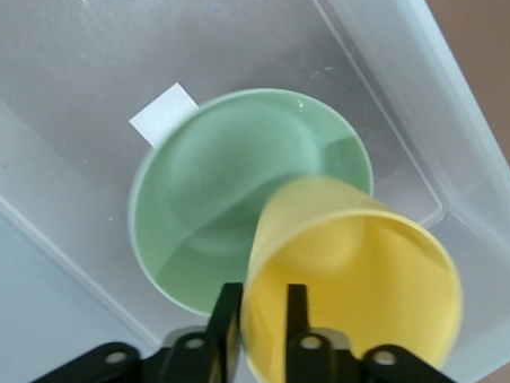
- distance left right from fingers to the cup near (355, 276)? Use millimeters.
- Should be 43 millimeters to the right.
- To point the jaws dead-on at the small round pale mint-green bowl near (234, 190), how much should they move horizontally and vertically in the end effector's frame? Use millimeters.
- You'd move 24 millimeters to the left and 27 millimeters up.
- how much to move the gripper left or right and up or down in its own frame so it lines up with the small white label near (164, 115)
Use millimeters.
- The sideways and vertical offset from the gripper's axis to the small white label near (164, 115) is 60 millimeters to the left and 71 millimeters up.
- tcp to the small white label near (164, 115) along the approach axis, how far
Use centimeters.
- 8.3 centimeters in the pointing direction.
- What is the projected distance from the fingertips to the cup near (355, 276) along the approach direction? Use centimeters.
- Still 5.8 centimeters.
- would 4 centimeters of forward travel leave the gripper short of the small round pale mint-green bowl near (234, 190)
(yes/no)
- Yes.
